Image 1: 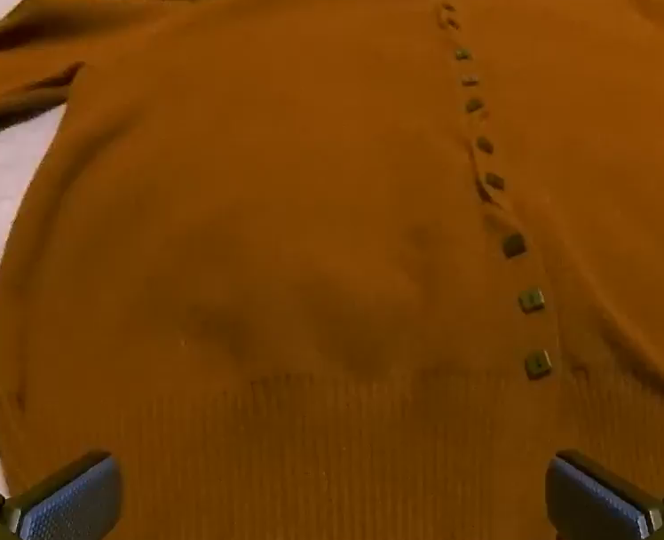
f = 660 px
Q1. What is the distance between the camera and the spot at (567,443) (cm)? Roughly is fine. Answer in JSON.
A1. {"value_cm": 23}

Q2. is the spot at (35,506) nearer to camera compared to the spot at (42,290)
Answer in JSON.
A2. {"value": true}

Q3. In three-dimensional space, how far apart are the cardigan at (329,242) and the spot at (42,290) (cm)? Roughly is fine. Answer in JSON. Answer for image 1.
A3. {"value_cm": 13}

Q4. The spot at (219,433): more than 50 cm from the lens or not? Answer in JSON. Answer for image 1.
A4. {"value": false}

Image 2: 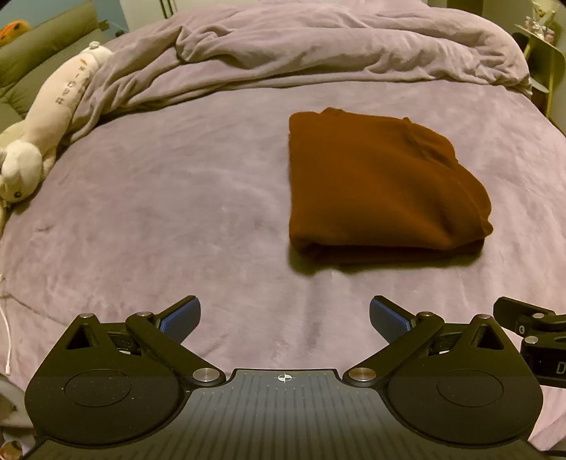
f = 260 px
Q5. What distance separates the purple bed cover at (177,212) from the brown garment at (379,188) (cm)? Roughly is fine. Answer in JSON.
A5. {"value_cm": 25}

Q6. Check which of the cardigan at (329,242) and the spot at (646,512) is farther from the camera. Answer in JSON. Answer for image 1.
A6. {"value": "cardigan at (329,242)"}

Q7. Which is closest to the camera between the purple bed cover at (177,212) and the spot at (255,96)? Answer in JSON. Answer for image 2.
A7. {"value": "purple bed cover at (177,212)"}

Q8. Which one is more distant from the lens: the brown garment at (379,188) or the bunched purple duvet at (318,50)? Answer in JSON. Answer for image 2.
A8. {"value": "bunched purple duvet"}

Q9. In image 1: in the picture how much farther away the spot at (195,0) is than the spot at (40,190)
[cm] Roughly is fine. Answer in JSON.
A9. {"value_cm": 17}

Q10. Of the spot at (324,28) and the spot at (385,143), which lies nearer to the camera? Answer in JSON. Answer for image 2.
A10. {"value": "spot at (385,143)"}

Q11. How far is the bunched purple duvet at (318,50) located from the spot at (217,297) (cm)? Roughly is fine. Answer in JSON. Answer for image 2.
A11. {"value_cm": 54}

